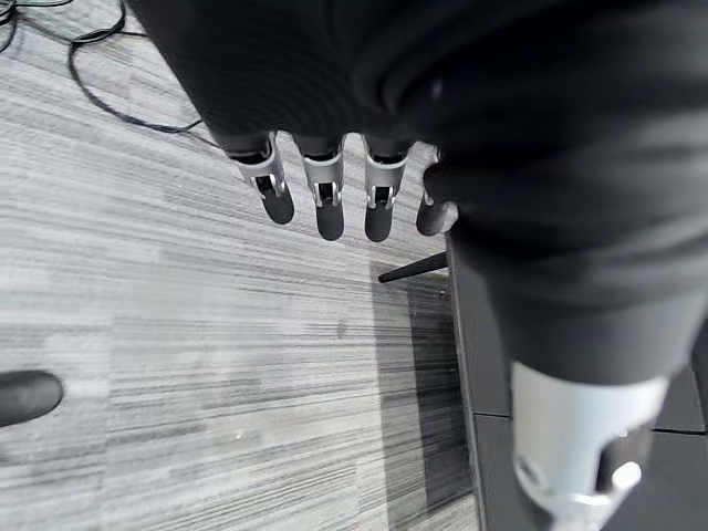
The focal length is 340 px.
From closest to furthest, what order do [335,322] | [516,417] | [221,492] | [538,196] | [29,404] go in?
[538,196] → [516,417] → [29,404] → [221,492] → [335,322]

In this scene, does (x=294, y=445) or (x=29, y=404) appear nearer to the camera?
(x=29, y=404)

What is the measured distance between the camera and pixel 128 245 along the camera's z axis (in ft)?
1.836

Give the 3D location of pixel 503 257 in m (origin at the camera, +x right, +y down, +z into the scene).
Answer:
(0.029, -0.006, 0.070)

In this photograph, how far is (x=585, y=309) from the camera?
0.067 meters

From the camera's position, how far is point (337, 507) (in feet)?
2.399

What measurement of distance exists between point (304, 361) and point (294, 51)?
696 millimetres

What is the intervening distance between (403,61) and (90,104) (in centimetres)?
73.0

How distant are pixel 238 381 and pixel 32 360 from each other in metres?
0.286

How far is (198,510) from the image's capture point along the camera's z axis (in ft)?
1.844

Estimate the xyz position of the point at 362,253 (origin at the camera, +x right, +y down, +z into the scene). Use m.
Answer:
(0.000, -0.084, 0.873)

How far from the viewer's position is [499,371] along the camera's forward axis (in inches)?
25.96

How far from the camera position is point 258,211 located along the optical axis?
2.333 feet

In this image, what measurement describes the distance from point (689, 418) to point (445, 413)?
0.611m

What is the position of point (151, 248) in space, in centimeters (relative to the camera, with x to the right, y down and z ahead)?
(-35.3, -6.5, 57.7)

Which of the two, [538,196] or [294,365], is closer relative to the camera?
[538,196]

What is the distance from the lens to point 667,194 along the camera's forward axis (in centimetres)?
5.4

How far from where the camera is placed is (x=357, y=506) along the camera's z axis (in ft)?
2.502

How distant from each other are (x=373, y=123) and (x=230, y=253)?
63.2 cm

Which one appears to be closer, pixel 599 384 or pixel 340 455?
pixel 599 384

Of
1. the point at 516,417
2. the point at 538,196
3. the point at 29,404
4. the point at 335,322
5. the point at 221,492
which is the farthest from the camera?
the point at 335,322

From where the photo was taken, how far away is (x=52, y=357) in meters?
0.481

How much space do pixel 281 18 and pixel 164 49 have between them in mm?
29
